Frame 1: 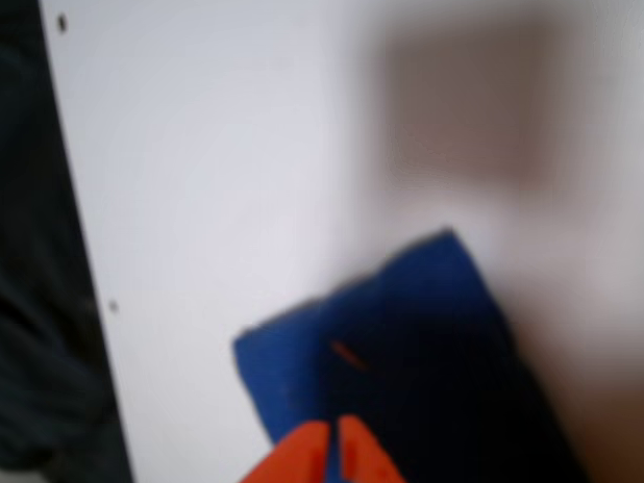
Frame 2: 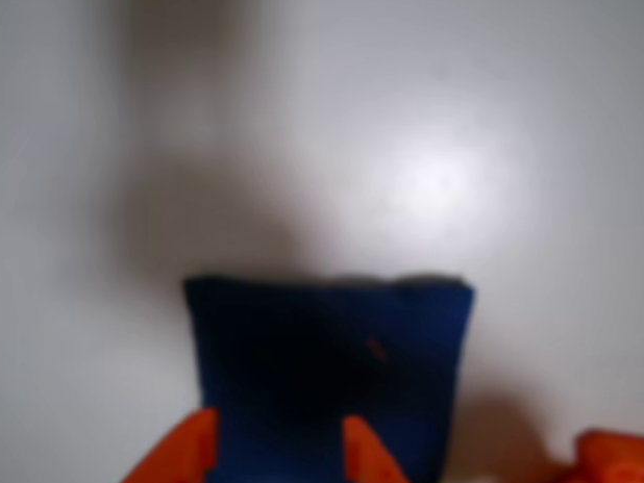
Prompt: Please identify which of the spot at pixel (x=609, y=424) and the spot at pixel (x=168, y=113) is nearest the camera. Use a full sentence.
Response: Checking the spot at pixel (x=609, y=424) against the spot at pixel (x=168, y=113), the one with less depth is the spot at pixel (x=168, y=113).

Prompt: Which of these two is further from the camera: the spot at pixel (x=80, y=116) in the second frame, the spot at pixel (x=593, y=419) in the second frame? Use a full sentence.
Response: Of the spot at pixel (x=80, y=116) in the second frame and the spot at pixel (x=593, y=419) in the second frame, the more remote from the camera is the spot at pixel (x=593, y=419) in the second frame.

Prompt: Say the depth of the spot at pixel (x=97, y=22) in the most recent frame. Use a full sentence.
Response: The spot at pixel (x=97, y=22) in the most recent frame lies at roughly 112 millimetres from the camera.

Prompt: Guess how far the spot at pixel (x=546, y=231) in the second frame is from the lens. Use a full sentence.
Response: The z-distance from the camera to the spot at pixel (x=546, y=231) in the second frame is 121 millimetres.

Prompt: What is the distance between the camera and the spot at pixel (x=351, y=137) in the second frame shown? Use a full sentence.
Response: Seen from the camera, the spot at pixel (x=351, y=137) in the second frame shown lies at a depth of 116 millimetres.

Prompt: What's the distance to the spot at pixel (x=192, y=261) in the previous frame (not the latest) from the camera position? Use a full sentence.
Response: The range from the camera to the spot at pixel (x=192, y=261) in the previous frame (not the latest) is 157 millimetres.

